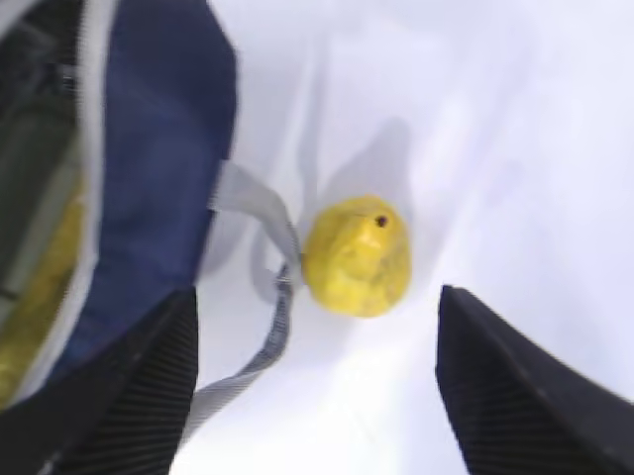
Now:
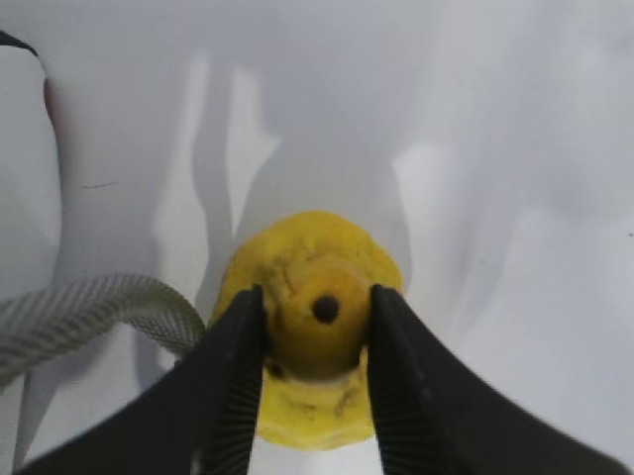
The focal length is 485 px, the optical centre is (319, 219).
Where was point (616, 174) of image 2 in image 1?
out of view
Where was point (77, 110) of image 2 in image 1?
[426, 143]
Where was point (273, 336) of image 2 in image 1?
moved
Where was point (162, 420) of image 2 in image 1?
on the gripper
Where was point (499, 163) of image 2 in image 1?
out of view
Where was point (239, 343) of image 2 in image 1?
on the gripper
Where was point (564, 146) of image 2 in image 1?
out of view
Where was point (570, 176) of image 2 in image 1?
out of view
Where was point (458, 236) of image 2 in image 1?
out of view
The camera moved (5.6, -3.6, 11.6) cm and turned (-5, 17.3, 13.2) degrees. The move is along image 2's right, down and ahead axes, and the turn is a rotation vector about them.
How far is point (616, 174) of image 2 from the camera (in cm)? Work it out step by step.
In image 1: out of view, so can't triangulate
Estimated depth ≈ 18.8 cm
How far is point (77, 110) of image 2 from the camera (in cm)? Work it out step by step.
In image 1: (426, 143)
Lens distortion: small
With the camera's turn undone = (426, 143) rotated by (5, -17.3, -13.2) degrees = (254, 95)
Parallax in x = 254 - 77 = 177 px
Pixels from centre = 254 - 319 = -65 px
Depth = (focal length × move right - pixels from centre × move ahead) / parallax = (485 × 5.6 - (-65) × 11.6) / 177 = (2716 - (-754)) / 177 = 3470 / 177 = 19.6 cm
